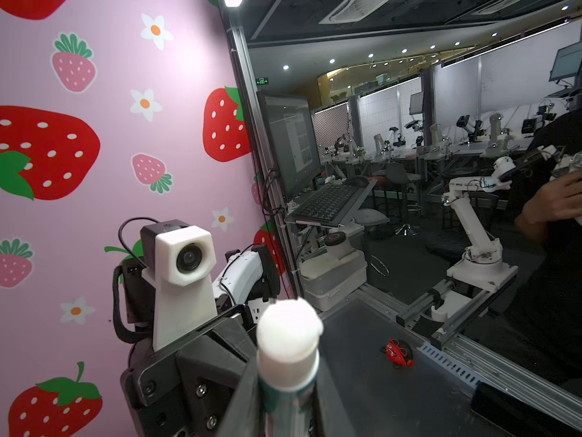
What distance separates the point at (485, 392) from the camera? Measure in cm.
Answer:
51 centimetres
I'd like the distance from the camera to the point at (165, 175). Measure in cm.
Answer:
61 centimetres
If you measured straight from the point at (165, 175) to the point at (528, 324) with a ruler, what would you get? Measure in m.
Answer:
1.08 metres
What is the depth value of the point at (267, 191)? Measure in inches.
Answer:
28 inches
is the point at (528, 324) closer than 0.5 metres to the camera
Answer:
no
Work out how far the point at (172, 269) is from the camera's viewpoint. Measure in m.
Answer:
0.15 metres
